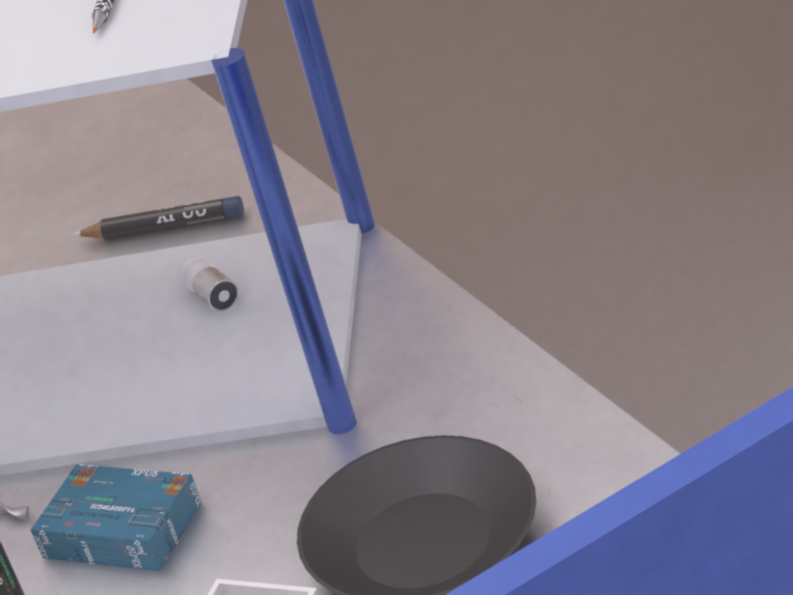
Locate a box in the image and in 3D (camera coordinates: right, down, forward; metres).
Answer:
[116,516], at (-0.186, 0.146, 1.362)

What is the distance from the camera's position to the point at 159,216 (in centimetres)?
168.5

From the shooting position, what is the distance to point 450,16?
340.0 cm

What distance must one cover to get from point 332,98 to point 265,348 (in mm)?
199

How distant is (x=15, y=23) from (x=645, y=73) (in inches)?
73.09

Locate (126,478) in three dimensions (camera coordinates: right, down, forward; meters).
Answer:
(-0.183, 0.123, 1.393)

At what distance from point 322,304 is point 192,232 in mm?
191

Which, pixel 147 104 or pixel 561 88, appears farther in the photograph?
pixel 561 88

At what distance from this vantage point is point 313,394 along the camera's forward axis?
145.3cm

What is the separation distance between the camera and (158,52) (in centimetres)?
129.1

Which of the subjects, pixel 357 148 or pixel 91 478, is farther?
pixel 357 148

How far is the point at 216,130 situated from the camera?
71.37 inches

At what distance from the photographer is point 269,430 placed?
4.723 feet

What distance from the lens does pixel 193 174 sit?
176.0 centimetres

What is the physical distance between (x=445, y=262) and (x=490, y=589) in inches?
73.96

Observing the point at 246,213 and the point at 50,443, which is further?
the point at 246,213

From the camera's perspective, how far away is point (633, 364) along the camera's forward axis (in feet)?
8.361

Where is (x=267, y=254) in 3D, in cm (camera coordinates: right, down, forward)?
(-10.2, -3.3, 161.3)
